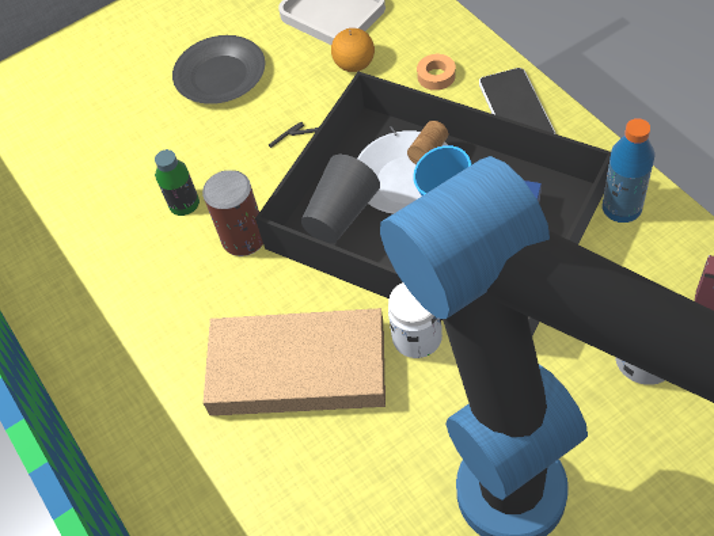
**Question:** Of the box at pixel (295, 362) and the surface at (418, 122), which is a longer way from the camera?
**Answer:** The surface at (418, 122)

**Question:** If I'm looking through this camera, how far away is the jar at pixel (413, 324)? I need it in meters. Round it.
**Answer:** 1.2 metres

**Question:** What depth does the camera see the can at pixel (234, 212) at? I need it in meters. Round it.
**Answer:** 1.3 metres

**Question:** Is the surface at (505, 288) nearer the camera than the tray at pixel (330, 6) is?
**Answer:** Yes

